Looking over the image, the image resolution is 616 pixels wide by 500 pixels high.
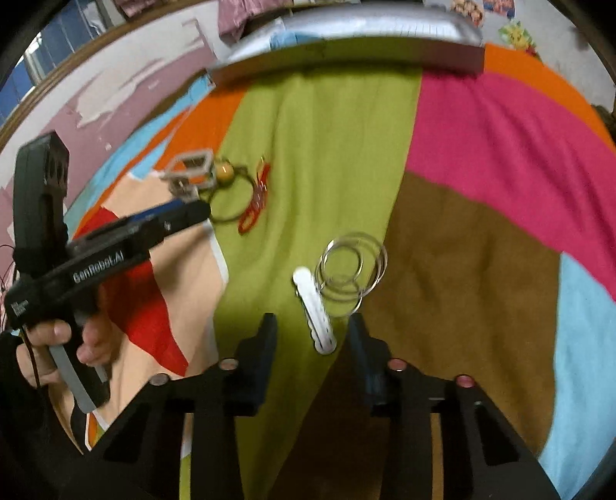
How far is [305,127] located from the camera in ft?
0.62

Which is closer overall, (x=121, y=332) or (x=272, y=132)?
(x=121, y=332)

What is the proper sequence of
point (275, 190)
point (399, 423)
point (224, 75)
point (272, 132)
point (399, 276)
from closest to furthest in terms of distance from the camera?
point (399, 423)
point (399, 276)
point (275, 190)
point (272, 132)
point (224, 75)

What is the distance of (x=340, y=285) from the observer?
15.0cm

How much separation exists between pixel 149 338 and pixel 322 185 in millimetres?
183

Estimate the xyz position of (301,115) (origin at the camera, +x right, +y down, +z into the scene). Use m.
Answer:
(-0.008, -0.134, 0.191)

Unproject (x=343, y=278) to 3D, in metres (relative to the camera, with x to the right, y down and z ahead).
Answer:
(0.022, 0.012, 0.152)

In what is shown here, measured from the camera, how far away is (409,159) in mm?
157

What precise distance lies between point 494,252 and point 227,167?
0.738 ft

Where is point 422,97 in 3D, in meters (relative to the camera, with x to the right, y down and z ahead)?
(0.096, -0.139, 0.149)

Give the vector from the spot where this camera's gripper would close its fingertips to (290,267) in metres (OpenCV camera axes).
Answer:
(-0.014, -0.031, 0.034)

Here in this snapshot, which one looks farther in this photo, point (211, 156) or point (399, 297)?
point (211, 156)

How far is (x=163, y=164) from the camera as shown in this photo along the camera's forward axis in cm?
27.2

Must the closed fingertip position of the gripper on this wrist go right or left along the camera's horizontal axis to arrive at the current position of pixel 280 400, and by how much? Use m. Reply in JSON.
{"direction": "left", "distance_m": 0.018}

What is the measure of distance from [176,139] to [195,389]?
364mm

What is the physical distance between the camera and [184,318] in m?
0.16

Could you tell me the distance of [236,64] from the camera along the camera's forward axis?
0.20 m

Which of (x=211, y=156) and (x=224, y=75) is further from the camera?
(x=224, y=75)

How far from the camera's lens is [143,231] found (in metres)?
0.11

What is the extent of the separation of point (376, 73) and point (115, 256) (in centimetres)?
25.0

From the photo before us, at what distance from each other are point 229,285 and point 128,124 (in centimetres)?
99.7

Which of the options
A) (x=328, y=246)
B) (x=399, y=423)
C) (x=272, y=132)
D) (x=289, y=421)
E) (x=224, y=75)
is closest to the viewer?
(x=399, y=423)

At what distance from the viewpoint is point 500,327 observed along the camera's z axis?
3.84 inches

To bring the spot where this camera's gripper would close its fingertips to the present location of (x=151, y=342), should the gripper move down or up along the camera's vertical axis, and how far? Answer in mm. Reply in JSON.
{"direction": "down", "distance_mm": 28}

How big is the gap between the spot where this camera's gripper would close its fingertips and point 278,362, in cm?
3.3

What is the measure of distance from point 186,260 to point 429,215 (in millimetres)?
192

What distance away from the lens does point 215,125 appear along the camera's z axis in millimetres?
250
